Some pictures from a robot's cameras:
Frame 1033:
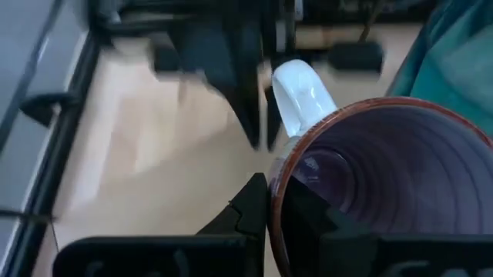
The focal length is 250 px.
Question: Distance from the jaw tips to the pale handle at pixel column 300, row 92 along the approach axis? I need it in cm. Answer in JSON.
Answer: {"answer_cm": 0.8}

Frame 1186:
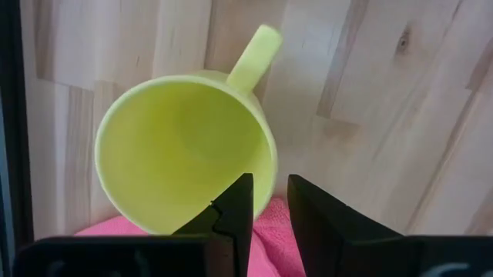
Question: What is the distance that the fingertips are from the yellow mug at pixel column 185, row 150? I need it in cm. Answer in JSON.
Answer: {"answer_cm": 11.6}

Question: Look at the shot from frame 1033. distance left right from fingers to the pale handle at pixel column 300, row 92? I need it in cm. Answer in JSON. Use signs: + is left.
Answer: {"left_cm": -1.2}

